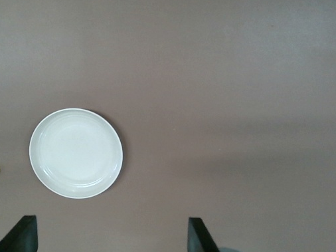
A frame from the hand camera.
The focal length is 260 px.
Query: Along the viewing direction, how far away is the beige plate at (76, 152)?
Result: 561 mm
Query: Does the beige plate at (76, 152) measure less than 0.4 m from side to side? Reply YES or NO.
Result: YES
